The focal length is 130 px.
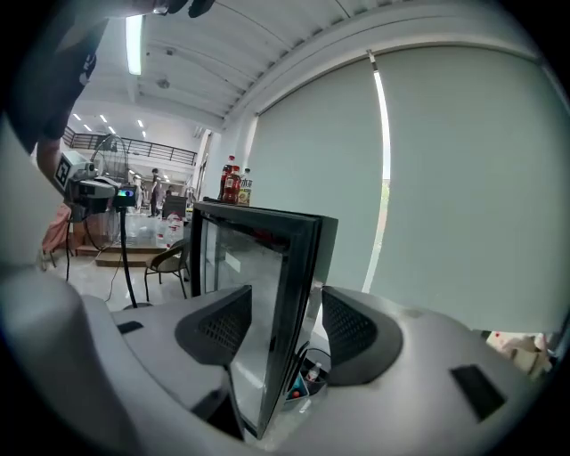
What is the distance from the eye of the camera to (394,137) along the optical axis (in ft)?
1.964

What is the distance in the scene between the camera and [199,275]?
0.356m

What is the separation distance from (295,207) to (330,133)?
2.232 ft

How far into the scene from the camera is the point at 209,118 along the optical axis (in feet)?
7.084

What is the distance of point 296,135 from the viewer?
3.915 feet

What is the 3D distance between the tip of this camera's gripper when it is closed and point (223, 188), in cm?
61.6

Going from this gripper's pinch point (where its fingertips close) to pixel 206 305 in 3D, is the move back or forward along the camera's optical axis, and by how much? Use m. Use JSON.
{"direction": "back", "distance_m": 0.047}

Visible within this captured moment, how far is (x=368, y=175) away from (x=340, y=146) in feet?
1.042

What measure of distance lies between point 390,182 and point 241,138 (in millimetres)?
1967

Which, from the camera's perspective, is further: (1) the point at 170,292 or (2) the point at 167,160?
(2) the point at 167,160

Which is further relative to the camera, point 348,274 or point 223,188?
point 348,274

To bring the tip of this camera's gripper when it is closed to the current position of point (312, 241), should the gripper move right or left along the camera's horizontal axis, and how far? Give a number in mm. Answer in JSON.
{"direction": "right", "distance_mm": 25}

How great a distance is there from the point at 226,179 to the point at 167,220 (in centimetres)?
242.4

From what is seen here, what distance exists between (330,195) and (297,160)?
50.5 cm

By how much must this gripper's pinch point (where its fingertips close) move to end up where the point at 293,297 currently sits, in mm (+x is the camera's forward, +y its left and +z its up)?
(-5, -12, -7)

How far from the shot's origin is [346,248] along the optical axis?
81.9 cm

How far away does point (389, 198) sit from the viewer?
647 millimetres

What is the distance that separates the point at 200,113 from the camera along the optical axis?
2014mm

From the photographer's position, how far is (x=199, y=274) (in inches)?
13.94

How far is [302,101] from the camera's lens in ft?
3.775

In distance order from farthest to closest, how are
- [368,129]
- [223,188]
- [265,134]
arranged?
[265,134] → [368,129] → [223,188]

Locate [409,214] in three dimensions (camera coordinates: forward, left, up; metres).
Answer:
(0.570, -0.647, 0.048)

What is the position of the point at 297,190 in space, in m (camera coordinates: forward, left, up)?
(1.157, -0.085, 0.291)

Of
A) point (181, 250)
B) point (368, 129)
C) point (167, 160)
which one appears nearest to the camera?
point (368, 129)

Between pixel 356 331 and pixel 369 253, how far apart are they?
2.631 ft

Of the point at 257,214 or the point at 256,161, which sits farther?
the point at 256,161

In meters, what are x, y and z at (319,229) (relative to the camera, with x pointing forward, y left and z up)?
(0.096, -0.023, -0.004)
